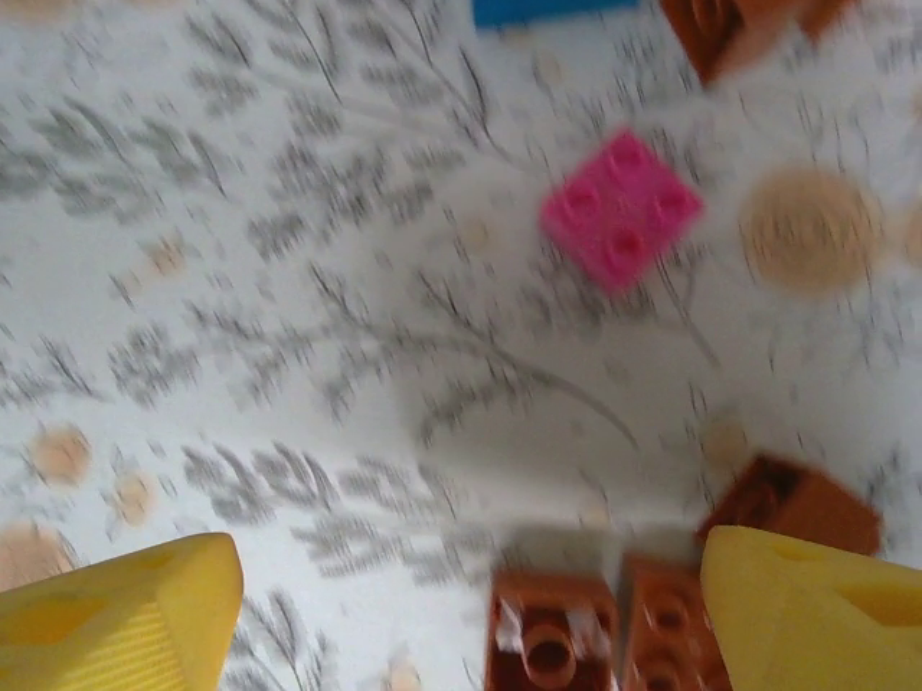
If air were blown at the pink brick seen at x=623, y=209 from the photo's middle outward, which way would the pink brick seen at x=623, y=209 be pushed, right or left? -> right
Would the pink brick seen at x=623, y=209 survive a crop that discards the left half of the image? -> yes
